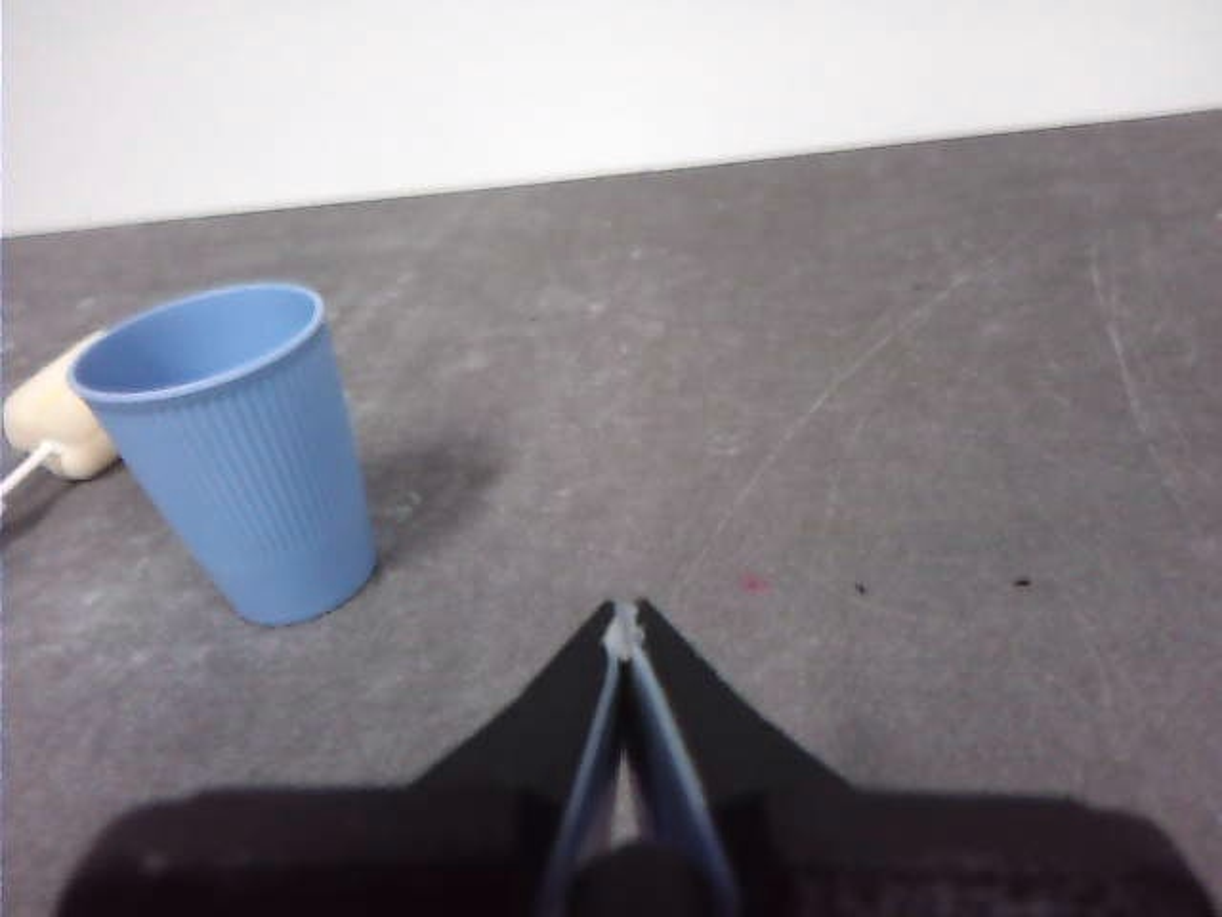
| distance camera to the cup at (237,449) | 26.6 centimeters |
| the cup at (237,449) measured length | 12.2 centimeters |
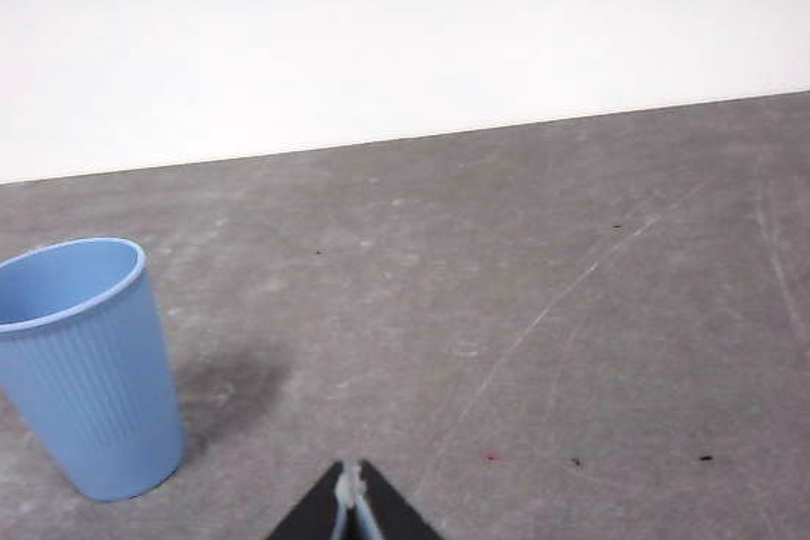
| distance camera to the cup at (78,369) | 27.0 centimeters |
